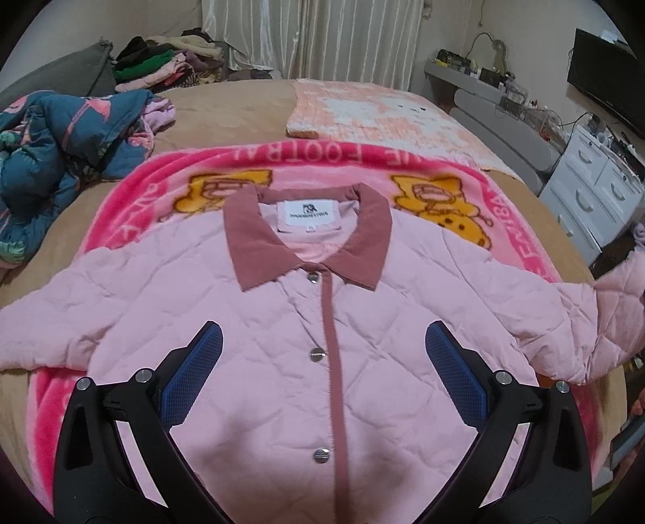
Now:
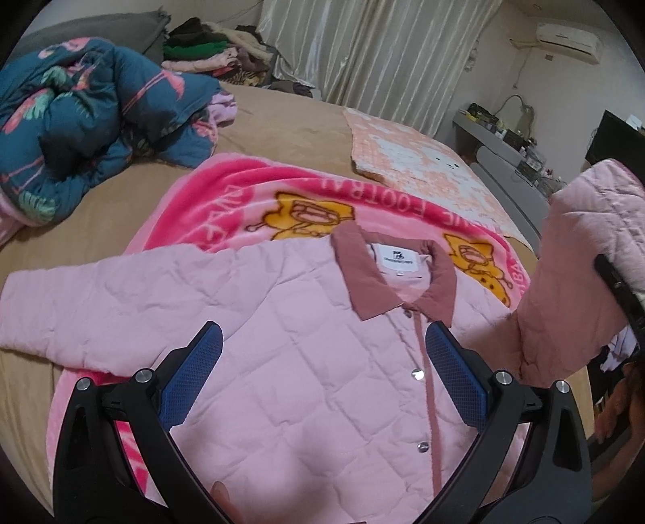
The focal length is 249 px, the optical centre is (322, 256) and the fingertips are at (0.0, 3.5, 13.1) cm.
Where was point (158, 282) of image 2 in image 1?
[75, 285]
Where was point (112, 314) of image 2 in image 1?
[48, 318]
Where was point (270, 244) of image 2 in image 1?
[166, 229]
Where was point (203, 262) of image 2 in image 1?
[104, 260]
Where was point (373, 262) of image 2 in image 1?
[267, 222]
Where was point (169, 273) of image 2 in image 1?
[82, 276]
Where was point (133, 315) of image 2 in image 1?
[59, 316]
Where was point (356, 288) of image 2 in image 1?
[239, 255]
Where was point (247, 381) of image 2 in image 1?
[125, 364]
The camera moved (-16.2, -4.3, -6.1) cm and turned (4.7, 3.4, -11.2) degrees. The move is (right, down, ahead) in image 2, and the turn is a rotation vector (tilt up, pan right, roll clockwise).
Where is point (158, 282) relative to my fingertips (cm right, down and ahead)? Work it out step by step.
In image 1: (75, 285)
Lens distortion: too large to triangulate
Depth by eye ≈ 25.3 cm
Right of the camera ≈ -19.8 cm
Down from the camera ≈ 3.1 cm
Offset = (right, down, depth) − fingertips = (-19.8, 3.1, 25.3) − (0.0, 3.5, 13.1) = (-19.8, -0.4, 12.2) cm
Between the fingers? no
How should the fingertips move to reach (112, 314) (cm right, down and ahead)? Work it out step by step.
In image 1: (48, 318)
Lens distortion: too large to triangulate
Depth by eye ≈ 20.5 cm
Right of the camera ≈ -24.2 cm
Down from the camera ≈ 6.6 cm
Offset = (right, down, depth) − fingertips = (-24.2, 6.6, 20.5) − (0.0, 3.5, 13.1) = (-24.2, 3.1, 7.4) cm
Between the fingers? no
